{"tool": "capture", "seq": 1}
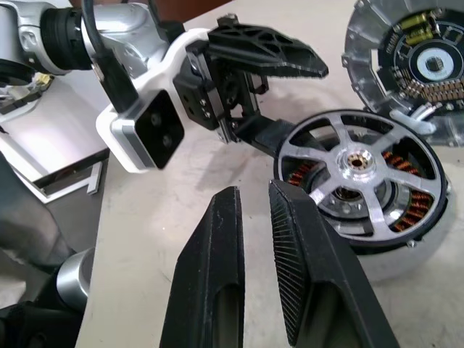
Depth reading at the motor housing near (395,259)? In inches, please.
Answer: roughly 6.0 inches
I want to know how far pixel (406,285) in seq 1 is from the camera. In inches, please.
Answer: roughly 5.7 inches
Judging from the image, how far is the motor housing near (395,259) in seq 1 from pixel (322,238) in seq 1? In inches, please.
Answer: roughly 4.5 inches
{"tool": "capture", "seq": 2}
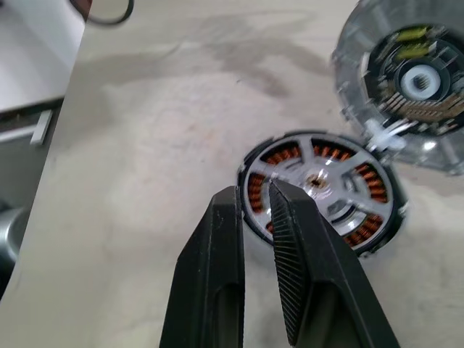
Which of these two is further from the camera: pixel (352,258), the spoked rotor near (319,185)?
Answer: the spoked rotor near (319,185)
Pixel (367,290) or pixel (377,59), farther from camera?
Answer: pixel (377,59)
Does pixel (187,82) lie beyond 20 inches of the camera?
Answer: no
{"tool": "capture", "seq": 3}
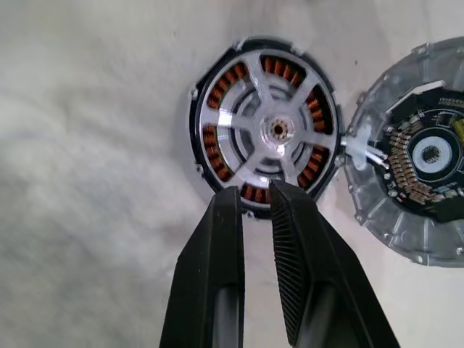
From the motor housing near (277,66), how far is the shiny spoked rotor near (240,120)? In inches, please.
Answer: roughly 1.4 inches
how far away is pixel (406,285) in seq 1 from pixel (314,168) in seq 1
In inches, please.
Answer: roughly 3.0 inches
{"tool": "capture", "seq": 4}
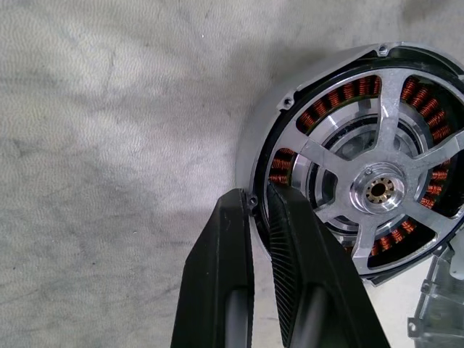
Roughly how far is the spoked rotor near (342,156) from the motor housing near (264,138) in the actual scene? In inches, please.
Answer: roughly 1.2 inches
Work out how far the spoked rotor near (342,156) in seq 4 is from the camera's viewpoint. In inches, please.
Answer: roughly 4.1 inches
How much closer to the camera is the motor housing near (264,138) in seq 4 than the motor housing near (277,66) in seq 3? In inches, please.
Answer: 1.9 inches
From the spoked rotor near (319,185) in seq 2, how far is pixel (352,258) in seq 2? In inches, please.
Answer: roughly 3.9 inches
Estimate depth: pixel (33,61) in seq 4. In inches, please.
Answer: roughly 3.8 inches
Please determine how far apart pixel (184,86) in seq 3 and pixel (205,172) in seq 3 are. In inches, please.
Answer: roughly 1.8 inches
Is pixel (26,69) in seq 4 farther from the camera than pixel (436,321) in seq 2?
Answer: no
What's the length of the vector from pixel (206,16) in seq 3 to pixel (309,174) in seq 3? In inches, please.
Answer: roughly 4.0 inches
